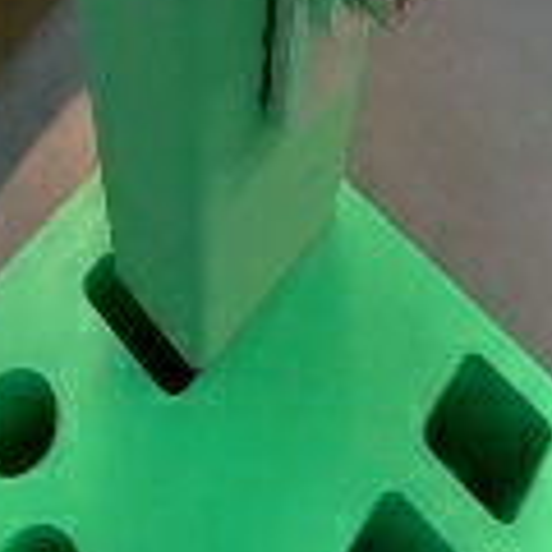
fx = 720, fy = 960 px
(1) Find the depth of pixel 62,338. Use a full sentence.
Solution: Measured from the camera, pixel 62,338 is 0.19 m away.
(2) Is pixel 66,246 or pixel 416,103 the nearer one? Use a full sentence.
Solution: The nearer to the camera, of pixel 66,246 and pixel 416,103, is pixel 66,246.
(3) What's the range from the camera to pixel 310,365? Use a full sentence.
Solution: The photo places pixel 310,365 at a depth of 0.20 m.
